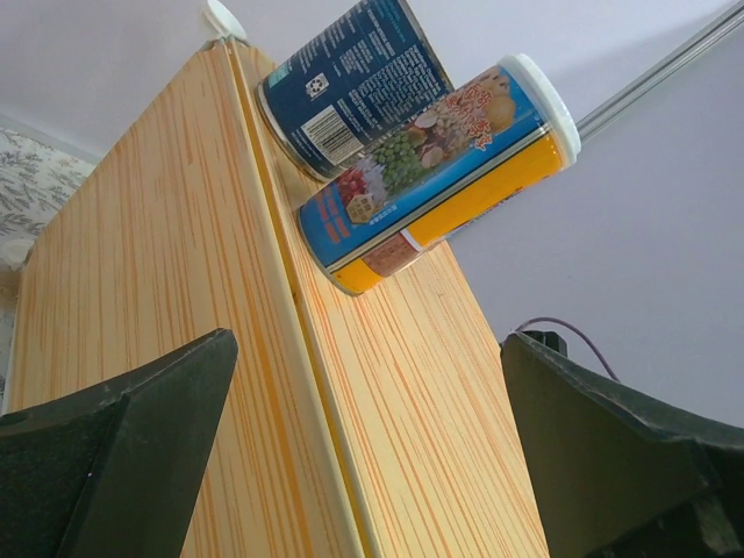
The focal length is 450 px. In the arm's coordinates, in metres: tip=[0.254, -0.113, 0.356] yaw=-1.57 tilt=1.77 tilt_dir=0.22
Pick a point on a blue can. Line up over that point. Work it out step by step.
Blue can: at (349, 87)
Where the gripper would land: (289, 391)
Error right in the image ≈ -0.041 m, ignoring height (the point only appears right of the landing spot because of the viewpoint)
Error up in the image ≈ 0.178 m
Image right, in the arm's axes = (cos(yaw), sin(yaw)) = (cos(-1.57), sin(-1.57)) = (0.001, -1.000)
Image up, in the arm's axes = (-sin(yaw), cos(yaw)) = (1.000, 0.001)
Move = error right × image right + error up × image up = -0.041 × (0.001, -1.000) + 0.178 × (1.000, 0.001) = (0.178, 0.041) m
Target = tip + move = (0.254, -0.113) + (0.178, 0.041) = (0.432, -0.072) m
Distance to move = √(0.178² + 0.041²) = 0.183 m
Already lined up (within 0.02 m)? 0.183 ≥ 0.02, so no
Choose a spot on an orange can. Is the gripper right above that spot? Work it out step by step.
Orange can: at (442, 174)
Where the gripper would land: (289, 391)
Error right in the image ≈ 0.009 m
Error up in the image ≈ 0.096 m
Image right, in the arm's axes = (cos(yaw), sin(yaw)) = (cos(-1.57), sin(-1.57)) = (0.001, -1.000)
Image up, in the arm's axes = (-sin(yaw), cos(yaw)) = (1.000, 0.001)
Move = error right × image right + error up × image up = 0.009 × (0.001, -1.000) + 0.096 × (1.000, 0.001) = (0.096, -0.009) m
Target = tip + move = (0.254, -0.113) + (0.096, -0.009) = (0.350, -0.122) m
Distance to move = √(0.096² + (-0.009)²) = 0.096 m
Lined up (within 0.02 m)? 0.096 ≥ 0.02, so no
